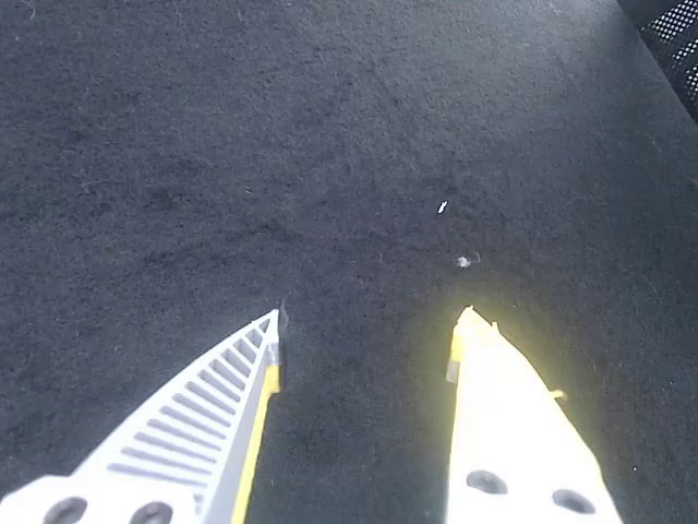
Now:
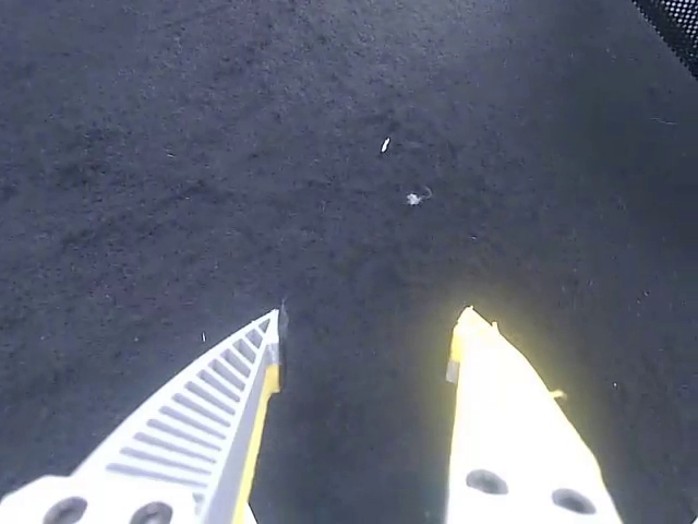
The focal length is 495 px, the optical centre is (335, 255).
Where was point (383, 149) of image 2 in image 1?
[440, 210]
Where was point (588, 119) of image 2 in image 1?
[630, 206]
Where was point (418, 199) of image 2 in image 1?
[467, 262]
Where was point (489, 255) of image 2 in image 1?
[527, 325]
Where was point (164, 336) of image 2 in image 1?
hidden
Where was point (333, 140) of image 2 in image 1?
[395, 196]
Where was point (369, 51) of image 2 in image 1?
[435, 118]
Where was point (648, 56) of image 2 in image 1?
[690, 152]
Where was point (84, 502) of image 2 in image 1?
on the gripper
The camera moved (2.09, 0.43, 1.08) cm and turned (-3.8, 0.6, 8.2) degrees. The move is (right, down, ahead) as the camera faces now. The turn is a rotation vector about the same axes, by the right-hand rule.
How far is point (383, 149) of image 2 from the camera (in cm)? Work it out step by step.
Same point in image 1: (440, 210)
Lens distortion: small
Corrected for the turn = (440, 210) rotated by (3.8, -0.6, -8.2) degrees = (426, 163)
Disparity in x = 426 − 383 = 43 px
Pixels from centre = 426 − 335 = 91 px
Depth = (focal length × move right − pixels from centre × move ahead) ÷ disparity = (495 × 2.09 − 91 × 1.08) ÷ 43 = (1034.55 − 98.28) ÷ 43 = 936.27 ÷ 43 = 21.8 cm
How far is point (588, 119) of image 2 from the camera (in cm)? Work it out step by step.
Same point in image 1: (630, 206)
Lens distortion: small
Corrected for the turn = (630, 206) rotated by (3.8, -0.6, -8.2) degrees = (614, 131)
Disparity in x = 614 − 588 = 26 px
Pixels from centre = 614 − 335 = 279 px
Depth = (focal length × move right − pixels from centre × move ahead) ÷ disparity = (495 × 2.09 − 279 × 1.08) ÷ 26 = (1034.55 − 301.32) ÷ 26 = 733.23 ÷ 26 = 28.2 cm
